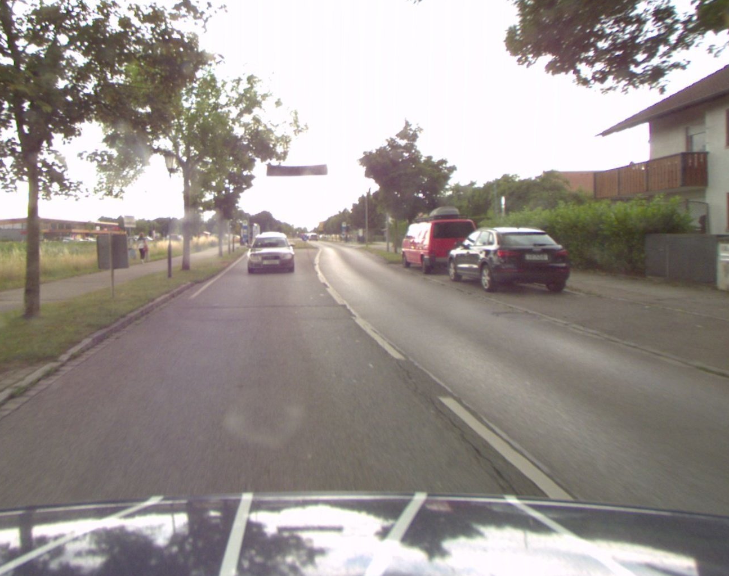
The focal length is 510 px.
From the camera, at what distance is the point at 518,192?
37.6 m

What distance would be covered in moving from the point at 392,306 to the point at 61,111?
7.65 meters

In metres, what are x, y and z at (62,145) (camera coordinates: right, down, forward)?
(-6.08, -2.84, 9.08)

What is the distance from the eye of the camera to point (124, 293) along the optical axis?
495 inches

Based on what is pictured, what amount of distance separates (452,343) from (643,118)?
19.4m

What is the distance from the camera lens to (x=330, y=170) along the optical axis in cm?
3590

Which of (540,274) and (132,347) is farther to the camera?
(540,274)

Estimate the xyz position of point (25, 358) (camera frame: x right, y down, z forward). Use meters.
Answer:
(-4.28, 0.93, 5.79)

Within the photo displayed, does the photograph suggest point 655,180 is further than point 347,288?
Yes

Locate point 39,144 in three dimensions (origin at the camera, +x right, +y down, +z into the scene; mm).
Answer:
(-5001, -2172, 6850)

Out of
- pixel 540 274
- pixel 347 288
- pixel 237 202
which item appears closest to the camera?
pixel 540 274

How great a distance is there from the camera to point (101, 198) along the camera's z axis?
17.9 m

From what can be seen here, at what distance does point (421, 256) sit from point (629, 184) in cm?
987

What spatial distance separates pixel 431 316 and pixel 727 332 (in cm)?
438

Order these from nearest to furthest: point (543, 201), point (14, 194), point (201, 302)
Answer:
point (14, 194), point (201, 302), point (543, 201)

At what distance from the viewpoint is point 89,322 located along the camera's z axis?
8164mm

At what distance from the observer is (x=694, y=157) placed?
20325mm

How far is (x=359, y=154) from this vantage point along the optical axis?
25.3 meters

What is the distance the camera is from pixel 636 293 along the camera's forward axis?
14592 millimetres

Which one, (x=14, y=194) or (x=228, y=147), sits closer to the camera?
(x=14, y=194)

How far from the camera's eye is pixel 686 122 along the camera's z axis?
2237 cm

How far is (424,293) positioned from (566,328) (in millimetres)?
4760

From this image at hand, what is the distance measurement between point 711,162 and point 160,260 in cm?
2586
